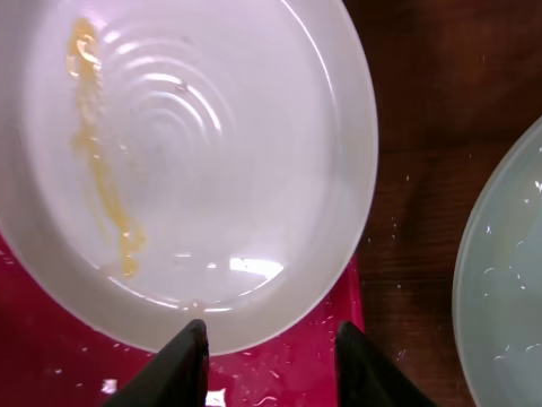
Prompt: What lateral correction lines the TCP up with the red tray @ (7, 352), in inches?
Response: 6.2 in left

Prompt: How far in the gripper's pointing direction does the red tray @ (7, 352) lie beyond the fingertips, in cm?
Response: roughly 8.6 cm

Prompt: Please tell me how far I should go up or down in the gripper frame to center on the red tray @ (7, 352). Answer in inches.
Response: 3.9 in down

